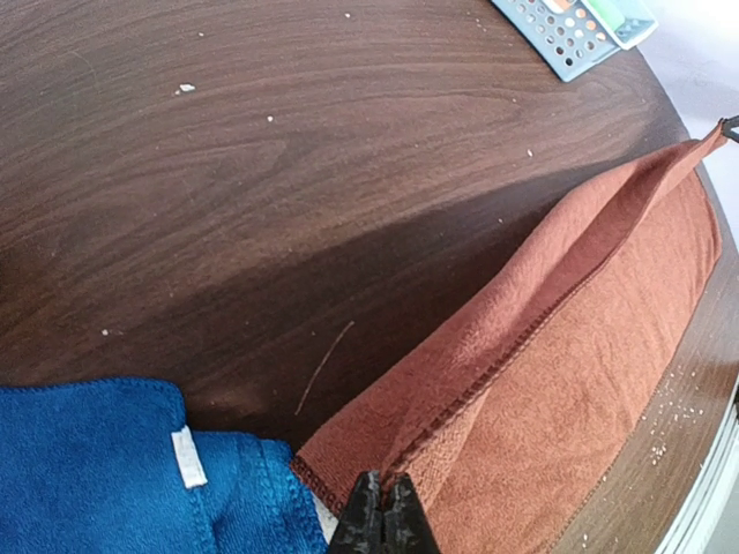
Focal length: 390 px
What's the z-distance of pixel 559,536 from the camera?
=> The depth is 0.221 meters.
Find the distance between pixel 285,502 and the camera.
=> About 0.141 meters from the camera.
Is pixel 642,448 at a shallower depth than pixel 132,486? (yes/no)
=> no
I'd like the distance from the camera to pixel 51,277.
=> I'd say 0.141 meters.
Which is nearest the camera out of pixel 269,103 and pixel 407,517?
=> Pixel 407,517, by the look of it.
